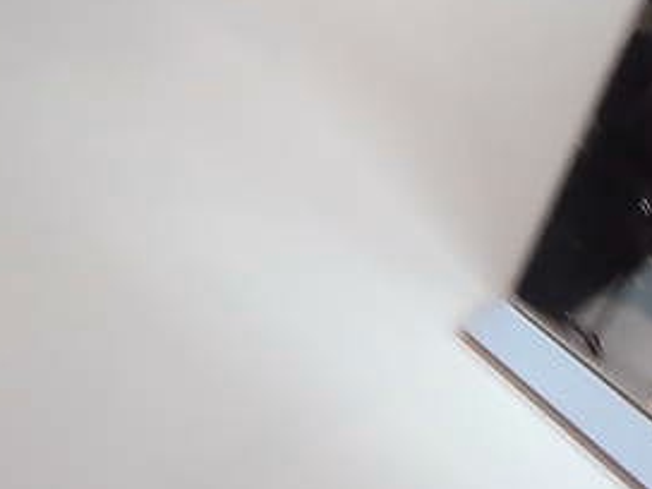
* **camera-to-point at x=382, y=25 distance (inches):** 18
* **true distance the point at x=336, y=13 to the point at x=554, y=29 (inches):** 4
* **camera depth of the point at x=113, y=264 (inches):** 16
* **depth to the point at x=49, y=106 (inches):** 18
